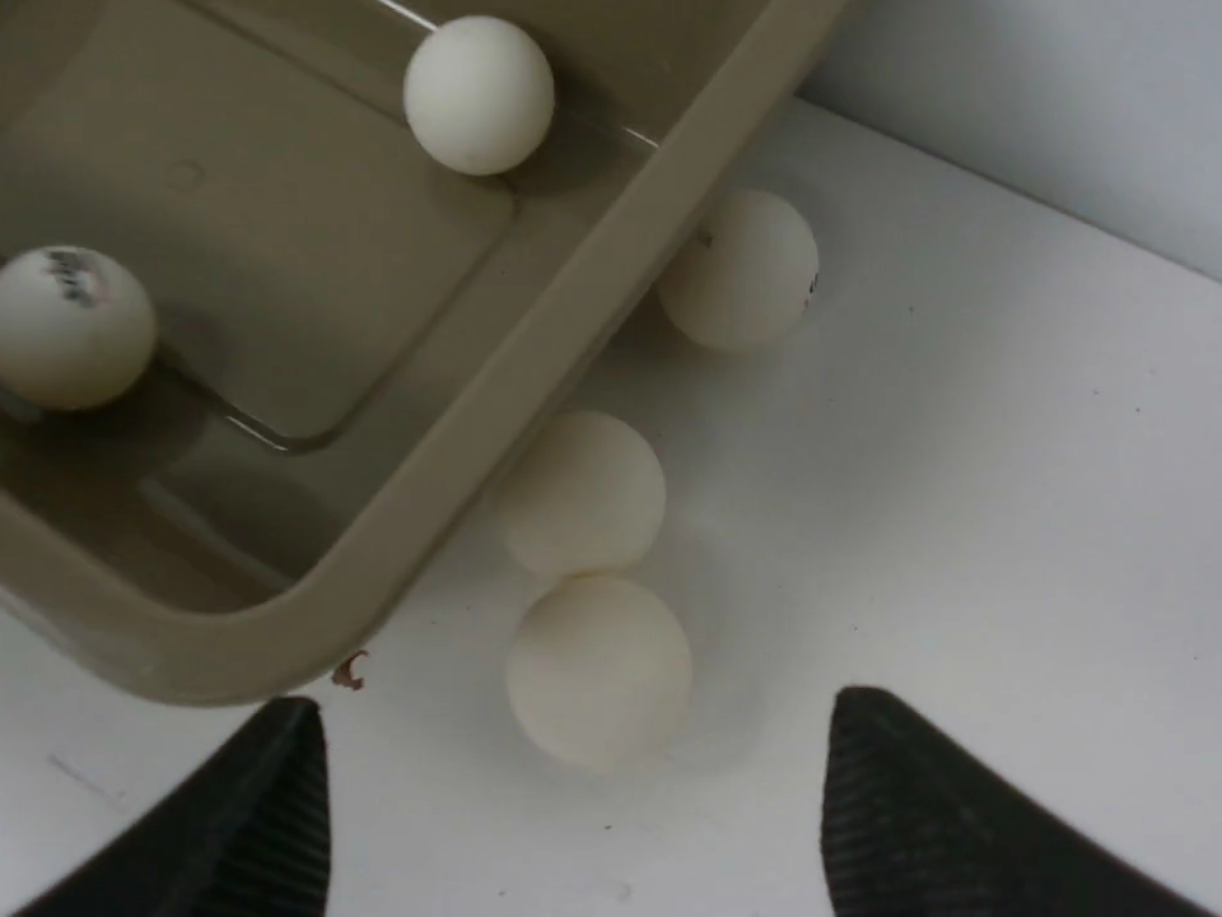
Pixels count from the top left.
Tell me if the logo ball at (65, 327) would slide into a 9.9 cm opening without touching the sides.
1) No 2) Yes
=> 2)
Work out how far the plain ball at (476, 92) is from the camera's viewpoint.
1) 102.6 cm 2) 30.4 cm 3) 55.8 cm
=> 2)
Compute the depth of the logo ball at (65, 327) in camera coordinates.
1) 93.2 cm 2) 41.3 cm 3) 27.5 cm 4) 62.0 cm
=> 3)
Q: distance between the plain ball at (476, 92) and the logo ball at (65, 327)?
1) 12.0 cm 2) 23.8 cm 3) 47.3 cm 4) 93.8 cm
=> 1)
